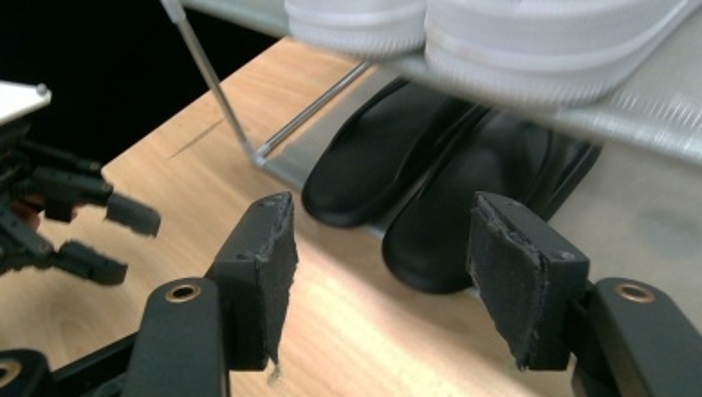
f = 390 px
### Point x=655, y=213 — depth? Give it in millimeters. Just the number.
324

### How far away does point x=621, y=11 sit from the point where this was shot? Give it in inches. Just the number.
4.8

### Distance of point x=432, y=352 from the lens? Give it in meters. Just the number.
0.293

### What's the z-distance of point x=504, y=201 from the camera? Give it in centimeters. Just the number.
9.6

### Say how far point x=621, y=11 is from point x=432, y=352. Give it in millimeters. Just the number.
245

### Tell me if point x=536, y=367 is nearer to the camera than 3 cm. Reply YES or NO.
NO

